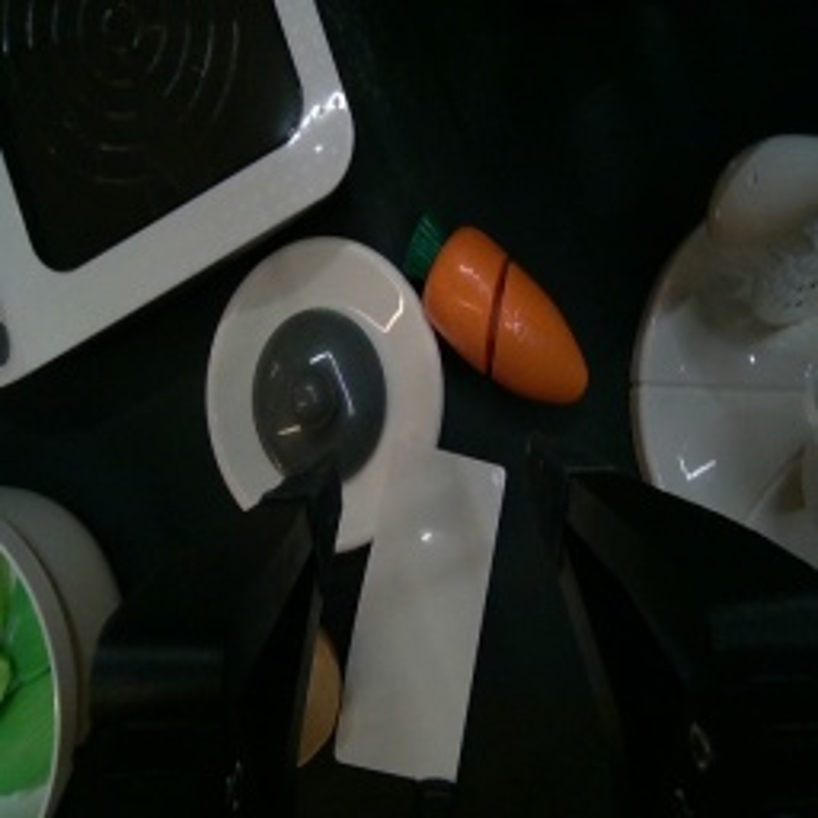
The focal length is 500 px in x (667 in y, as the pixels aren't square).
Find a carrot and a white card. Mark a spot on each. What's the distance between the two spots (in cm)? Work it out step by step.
Carrot: at (512, 311), depth ≈ 19.9 cm
White card: at (436, 608), depth ≈ 21.7 cm
Difference in the image plane ≈ 9.8 cm
Depth difference = 21.7 - 19.9 = 1.8 cm
Distance = sqrt(difference in the image plane^2 + depth difference^2) = sqrt(9.8^2 + 1.8^2) = 10.0 cm
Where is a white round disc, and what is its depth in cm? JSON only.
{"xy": [407, 365], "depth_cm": 21.4}
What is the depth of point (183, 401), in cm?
21.9
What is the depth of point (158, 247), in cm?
19.6
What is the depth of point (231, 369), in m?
0.212
